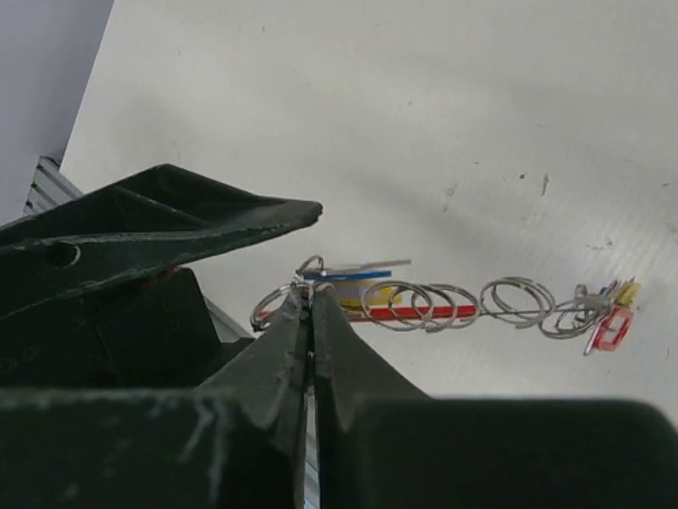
Operator: Which is the more faraway one, the spot at pixel column 570, row 278 or the spot at pixel column 13, row 165?
Robot: spot at pixel column 13, row 165
Operator: whats closer to the camera the spot at pixel column 98, row 310 or the spot at pixel column 453, row 256
Robot: spot at pixel column 98, row 310
Operator: What distance is the spot at pixel column 510, row 62 from the camera at in centimetres?
Robot: 38.7
